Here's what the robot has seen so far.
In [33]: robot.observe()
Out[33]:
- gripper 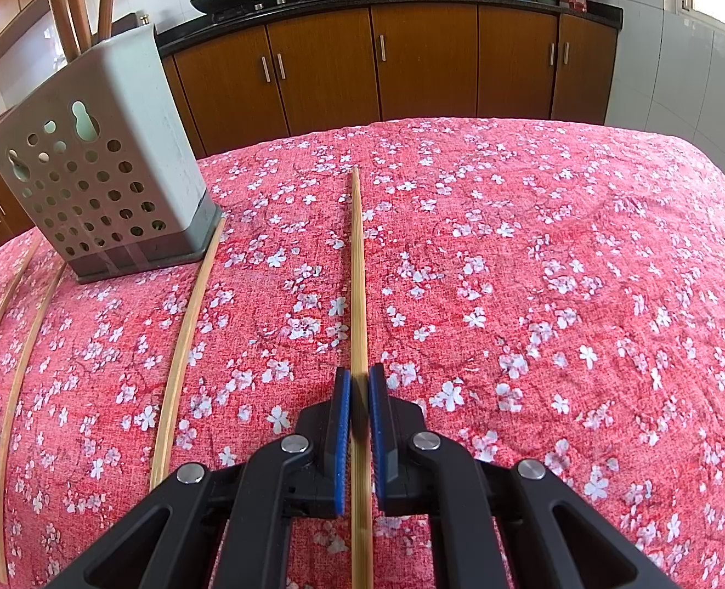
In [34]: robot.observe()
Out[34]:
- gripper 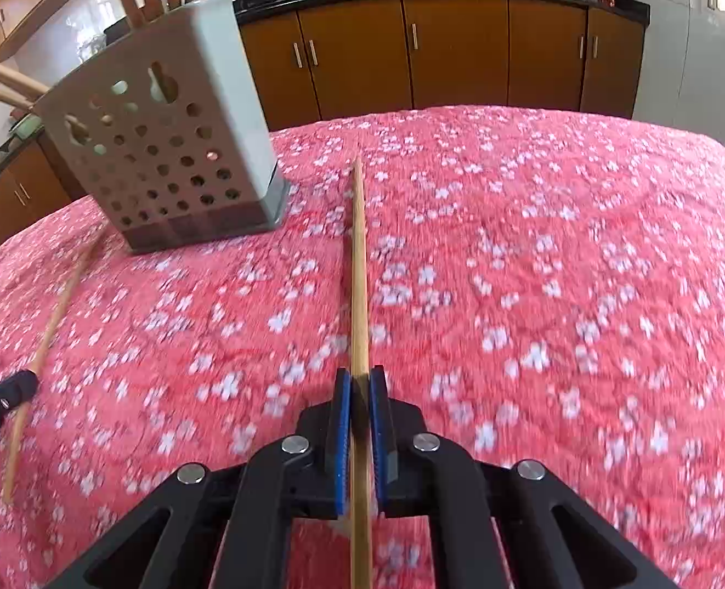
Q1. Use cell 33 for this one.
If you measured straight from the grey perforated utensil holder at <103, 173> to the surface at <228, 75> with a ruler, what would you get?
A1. I get 124.3 centimeters.

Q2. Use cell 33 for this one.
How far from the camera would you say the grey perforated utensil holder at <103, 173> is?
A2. Around 13.7 centimeters.

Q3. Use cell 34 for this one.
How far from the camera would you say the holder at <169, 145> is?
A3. 15.1 centimeters, roughly.

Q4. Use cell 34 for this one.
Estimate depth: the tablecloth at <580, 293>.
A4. 14.2 centimeters, roughly.

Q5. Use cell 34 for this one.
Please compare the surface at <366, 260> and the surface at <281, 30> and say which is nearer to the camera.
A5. The surface at <366, 260> sits closer.

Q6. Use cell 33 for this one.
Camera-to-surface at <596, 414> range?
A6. The depth is 10.6 centimeters.

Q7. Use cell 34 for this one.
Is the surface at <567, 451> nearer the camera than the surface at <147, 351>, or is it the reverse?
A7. That's the surface at <567, 451>.

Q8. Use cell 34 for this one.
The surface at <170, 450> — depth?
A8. 12.1 centimeters or so.

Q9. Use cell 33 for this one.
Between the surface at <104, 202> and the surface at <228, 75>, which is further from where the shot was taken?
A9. Probably the surface at <228, 75>.

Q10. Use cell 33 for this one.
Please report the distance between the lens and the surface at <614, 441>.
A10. Roughly 9.7 centimeters from the viewpoint.

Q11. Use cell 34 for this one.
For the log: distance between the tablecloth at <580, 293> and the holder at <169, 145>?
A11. Just about 22.9 centimeters.

